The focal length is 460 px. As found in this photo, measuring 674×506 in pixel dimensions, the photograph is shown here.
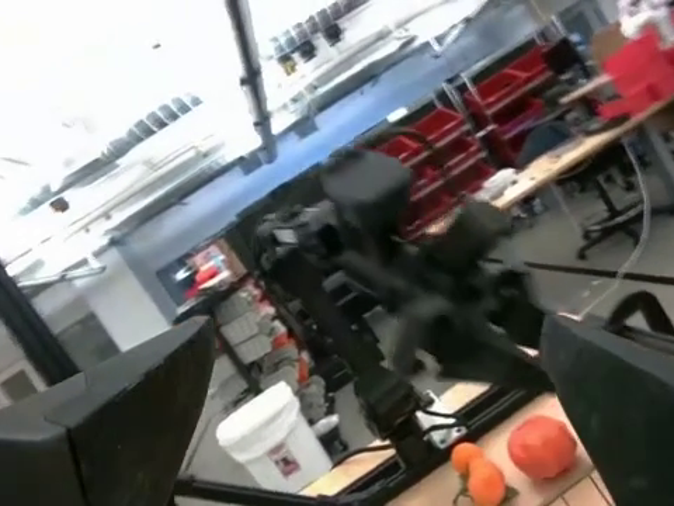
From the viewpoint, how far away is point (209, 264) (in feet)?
10.940

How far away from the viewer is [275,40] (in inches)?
162.30

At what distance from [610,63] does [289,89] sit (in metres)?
2.931

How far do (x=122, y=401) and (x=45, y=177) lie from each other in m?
4.629

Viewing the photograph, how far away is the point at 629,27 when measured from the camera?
2835 millimetres

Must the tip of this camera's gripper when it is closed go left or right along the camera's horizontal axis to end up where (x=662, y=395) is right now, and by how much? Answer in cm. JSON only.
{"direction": "right", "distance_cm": 4.2}

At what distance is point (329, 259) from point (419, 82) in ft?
16.120

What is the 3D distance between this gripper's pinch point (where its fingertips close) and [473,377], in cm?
23.2

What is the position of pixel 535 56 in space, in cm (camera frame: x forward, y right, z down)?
(468.9, 205.1, -202.4)

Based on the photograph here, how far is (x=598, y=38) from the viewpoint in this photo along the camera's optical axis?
315.8cm

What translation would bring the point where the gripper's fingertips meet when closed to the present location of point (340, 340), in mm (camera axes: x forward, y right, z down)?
(568, -5, 112)

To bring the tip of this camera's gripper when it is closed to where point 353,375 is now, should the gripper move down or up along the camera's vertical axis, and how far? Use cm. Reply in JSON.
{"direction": "down", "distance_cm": 16.7}

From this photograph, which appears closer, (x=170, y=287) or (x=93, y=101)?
(x=93, y=101)

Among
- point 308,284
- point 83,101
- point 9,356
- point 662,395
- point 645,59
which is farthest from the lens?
point 9,356

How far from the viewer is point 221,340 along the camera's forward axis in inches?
103.64

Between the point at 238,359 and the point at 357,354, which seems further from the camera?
the point at 238,359

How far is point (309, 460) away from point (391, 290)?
87.91 inches

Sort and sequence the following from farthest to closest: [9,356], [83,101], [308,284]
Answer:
[9,356] > [83,101] > [308,284]

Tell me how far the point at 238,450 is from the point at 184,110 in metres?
3.045

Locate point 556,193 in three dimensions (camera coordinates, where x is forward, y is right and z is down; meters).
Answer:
(3.561, 1.721, -0.467)

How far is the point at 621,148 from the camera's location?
297.3cm

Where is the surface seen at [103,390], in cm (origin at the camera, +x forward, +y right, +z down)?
(6.8, -3.5, 2.1)

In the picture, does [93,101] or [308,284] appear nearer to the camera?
[308,284]

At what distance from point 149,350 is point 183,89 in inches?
180.57

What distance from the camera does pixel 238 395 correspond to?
2.669 m

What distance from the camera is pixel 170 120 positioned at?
4.048m

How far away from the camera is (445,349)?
0.302 metres
